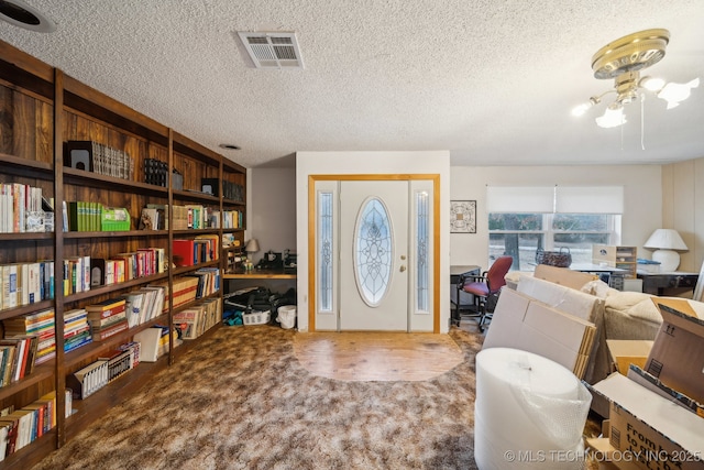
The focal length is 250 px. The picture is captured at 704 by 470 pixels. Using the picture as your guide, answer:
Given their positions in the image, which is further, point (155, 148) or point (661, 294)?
point (661, 294)

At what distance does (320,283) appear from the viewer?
3307 mm

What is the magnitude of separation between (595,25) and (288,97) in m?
1.76

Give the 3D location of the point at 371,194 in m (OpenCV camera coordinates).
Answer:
(0.25, -0.53, 3.25)

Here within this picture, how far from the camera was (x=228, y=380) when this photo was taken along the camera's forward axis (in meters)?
2.24

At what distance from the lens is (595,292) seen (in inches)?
79.2

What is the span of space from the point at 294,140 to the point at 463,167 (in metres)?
2.82

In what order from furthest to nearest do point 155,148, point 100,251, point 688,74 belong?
point 155,148 → point 100,251 → point 688,74

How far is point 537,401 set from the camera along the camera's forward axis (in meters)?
1.15

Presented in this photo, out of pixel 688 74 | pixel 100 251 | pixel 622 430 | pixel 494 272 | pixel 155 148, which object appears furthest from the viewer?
pixel 494 272

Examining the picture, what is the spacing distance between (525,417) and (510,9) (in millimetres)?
1844

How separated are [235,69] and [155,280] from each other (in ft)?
6.94

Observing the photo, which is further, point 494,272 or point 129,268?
point 494,272

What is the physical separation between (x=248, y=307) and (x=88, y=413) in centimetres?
185

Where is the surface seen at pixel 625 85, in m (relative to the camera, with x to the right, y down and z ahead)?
(1.52, -0.83, 1.40)

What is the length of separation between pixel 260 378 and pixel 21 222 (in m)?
1.92

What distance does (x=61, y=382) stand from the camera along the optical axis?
1.56 m

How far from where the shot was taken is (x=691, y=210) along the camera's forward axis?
3643 millimetres

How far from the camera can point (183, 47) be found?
53.3 inches

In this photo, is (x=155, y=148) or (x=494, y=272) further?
(x=494, y=272)

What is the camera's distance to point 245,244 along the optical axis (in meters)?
4.12

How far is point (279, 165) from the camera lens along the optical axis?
12.9 feet

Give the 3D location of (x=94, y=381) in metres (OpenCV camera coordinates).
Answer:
(-1.97, 1.12, 1.92)
